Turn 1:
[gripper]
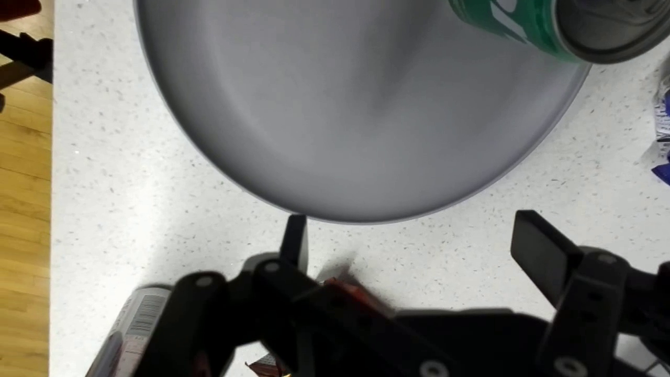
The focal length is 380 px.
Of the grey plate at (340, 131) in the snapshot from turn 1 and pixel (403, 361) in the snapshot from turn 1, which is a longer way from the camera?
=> The grey plate at (340, 131) in the snapshot from turn 1.
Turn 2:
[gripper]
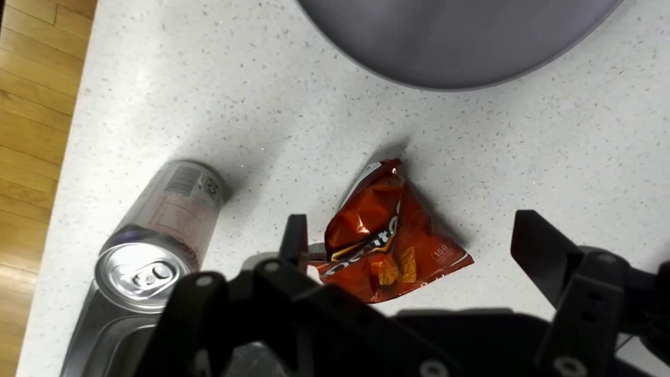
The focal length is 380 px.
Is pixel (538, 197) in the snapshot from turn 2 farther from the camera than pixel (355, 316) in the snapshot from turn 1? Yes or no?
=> Yes.
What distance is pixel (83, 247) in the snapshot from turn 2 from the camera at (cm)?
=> 32.8 cm.
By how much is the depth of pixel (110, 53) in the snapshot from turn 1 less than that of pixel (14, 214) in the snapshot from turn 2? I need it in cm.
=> 103.3 cm.
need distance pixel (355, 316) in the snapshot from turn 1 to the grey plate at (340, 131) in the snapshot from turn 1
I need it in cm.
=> 19.0 cm.
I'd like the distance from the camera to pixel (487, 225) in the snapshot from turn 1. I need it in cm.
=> 31.8 cm.
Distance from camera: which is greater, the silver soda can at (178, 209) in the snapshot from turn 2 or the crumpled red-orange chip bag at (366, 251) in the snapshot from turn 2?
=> The crumpled red-orange chip bag.
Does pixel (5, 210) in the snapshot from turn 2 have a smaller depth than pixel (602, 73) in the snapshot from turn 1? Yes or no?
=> No.
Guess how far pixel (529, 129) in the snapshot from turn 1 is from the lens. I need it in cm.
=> 25.8 cm.
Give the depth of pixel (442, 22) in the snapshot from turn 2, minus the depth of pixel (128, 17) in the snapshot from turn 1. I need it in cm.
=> 4.6 cm.
